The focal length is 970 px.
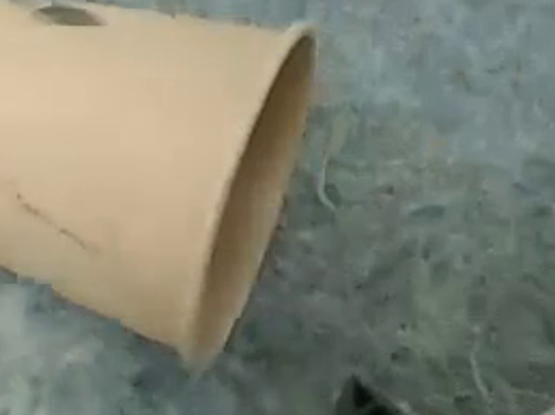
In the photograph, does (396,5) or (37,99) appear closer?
(37,99)

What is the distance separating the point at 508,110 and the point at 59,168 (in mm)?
127

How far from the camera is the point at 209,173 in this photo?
17.0 centimetres

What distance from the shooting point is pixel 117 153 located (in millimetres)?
178

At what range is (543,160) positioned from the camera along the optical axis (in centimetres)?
25.5

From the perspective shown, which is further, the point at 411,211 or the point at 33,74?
the point at 411,211

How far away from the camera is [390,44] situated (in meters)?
0.265

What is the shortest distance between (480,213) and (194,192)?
10.0 cm

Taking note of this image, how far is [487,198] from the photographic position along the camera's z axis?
0.248m

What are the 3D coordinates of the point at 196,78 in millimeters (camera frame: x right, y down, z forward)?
(-15, -24, 181)

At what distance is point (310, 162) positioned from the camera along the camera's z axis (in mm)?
251

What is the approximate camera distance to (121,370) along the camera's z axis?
22.2 cm

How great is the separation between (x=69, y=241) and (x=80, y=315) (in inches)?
1.82

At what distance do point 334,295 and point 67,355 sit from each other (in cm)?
6.5

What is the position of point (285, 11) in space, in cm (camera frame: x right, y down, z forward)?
(0.2, -5.3, 26.7)

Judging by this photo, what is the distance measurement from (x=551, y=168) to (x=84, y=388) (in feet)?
0.419

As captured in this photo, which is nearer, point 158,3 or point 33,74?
point 33,74

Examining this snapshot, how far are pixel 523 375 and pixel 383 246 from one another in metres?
0.043

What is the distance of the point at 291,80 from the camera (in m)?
0.221

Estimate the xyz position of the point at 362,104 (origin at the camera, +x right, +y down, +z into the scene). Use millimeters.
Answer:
(22, -27, 258)

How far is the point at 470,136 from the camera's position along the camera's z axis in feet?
0.839
